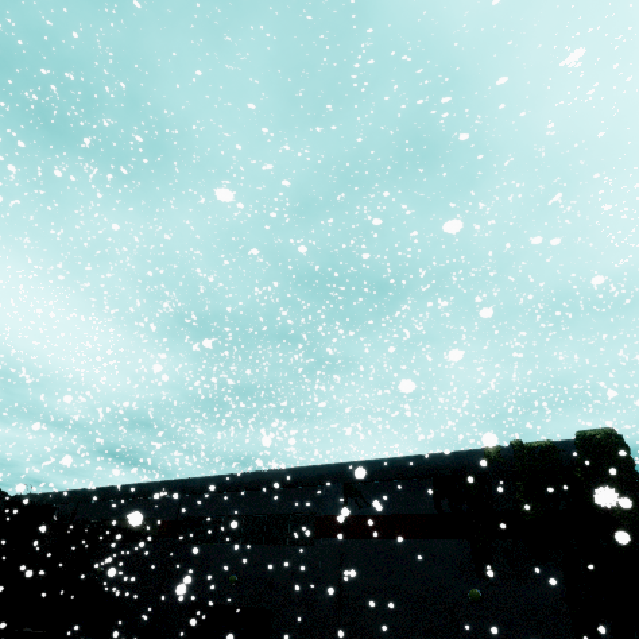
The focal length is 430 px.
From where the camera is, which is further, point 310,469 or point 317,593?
point 310,469

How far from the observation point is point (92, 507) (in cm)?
2861

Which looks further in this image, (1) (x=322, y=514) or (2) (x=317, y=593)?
(1) (x=322, y=514)

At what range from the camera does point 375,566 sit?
17.4 metres

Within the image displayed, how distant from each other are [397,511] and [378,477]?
1.65 meters

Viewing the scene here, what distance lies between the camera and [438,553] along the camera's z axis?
16602 millimetres

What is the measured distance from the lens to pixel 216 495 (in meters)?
23.7

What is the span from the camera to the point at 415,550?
55.9ft

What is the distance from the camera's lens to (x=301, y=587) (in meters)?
18.4

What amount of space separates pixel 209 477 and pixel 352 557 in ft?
33.4

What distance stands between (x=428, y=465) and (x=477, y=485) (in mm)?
2130

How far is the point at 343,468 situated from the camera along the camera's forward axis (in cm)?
2047

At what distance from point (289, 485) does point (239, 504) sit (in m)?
3.43

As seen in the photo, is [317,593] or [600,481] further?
[317,593]

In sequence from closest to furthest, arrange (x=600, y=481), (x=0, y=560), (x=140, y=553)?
(x=600, y=481) < (x=0, y=560) < (x=140, y=553)

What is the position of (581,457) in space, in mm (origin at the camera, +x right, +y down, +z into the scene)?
(9371, 5100, 15993)

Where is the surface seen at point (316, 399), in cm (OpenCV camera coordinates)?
(-16, 270, 1394)

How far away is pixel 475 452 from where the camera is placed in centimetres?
1795

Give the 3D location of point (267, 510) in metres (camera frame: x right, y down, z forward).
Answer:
(-2.74, 10.00, 21.46)

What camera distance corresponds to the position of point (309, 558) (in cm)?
1894

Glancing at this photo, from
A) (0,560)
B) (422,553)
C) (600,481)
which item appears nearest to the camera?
(600,481)

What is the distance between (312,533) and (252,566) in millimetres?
3563

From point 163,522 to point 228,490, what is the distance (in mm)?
5034
